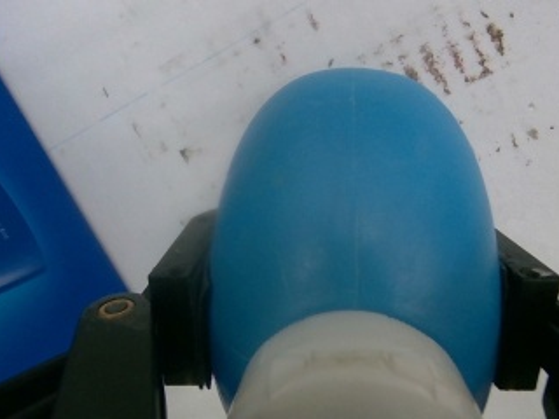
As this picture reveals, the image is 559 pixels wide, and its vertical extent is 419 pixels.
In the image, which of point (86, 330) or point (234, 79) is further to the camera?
point (234, 79)

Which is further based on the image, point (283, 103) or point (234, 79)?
point (234, 79)

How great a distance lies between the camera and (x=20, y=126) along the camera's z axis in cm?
22.7

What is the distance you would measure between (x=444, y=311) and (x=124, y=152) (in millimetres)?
213

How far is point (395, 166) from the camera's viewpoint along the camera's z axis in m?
0.073

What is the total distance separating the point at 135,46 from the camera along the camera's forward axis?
21.6 centimetres

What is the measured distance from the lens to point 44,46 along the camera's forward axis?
0.224 m

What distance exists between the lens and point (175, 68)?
217 millimetres

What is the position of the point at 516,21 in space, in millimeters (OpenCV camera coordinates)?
(121, -96, 187)

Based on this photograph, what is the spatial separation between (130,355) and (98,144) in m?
0.205

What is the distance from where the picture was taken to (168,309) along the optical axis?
0.242ft

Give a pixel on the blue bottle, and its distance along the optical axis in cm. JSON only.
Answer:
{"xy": [357, 227], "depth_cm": 6.9}

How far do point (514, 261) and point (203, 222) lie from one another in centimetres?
7.2

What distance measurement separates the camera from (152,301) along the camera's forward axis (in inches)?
2.90

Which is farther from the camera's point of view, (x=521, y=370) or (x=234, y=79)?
(x=234, y=79)

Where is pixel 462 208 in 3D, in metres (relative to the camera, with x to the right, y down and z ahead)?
(0.037, 0.000, 0.074)

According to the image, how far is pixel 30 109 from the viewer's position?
0.767ft

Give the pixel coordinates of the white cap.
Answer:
[353, 370]

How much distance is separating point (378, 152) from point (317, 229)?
0.066 feet
